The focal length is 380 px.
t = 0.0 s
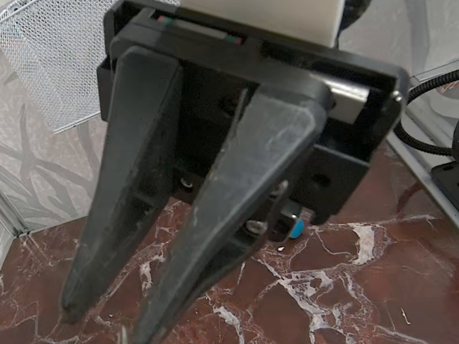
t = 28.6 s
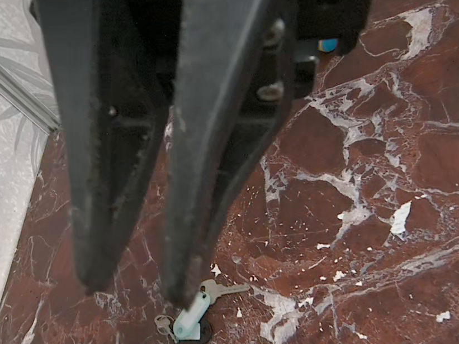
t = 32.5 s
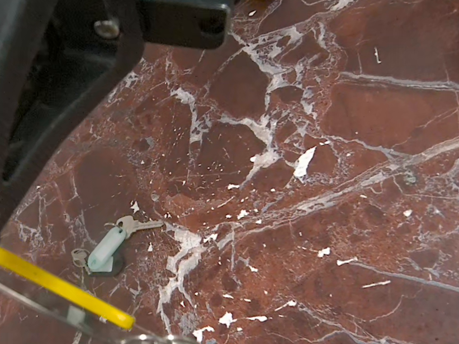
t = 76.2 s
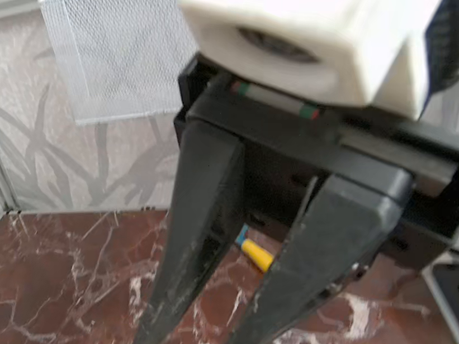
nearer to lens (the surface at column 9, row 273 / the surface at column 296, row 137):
The surface at column 296, row 137
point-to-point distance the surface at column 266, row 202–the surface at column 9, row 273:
57.9 cm
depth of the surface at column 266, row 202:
16.6 cm
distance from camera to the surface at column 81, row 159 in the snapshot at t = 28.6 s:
8.5 cm
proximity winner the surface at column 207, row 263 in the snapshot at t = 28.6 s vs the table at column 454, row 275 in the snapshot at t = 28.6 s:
The surface at column 207, row 263 in the snapshot at t = 28.6 s
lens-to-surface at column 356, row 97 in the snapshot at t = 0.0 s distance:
13.4 cm
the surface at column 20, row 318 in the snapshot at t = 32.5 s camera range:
34.3 cm
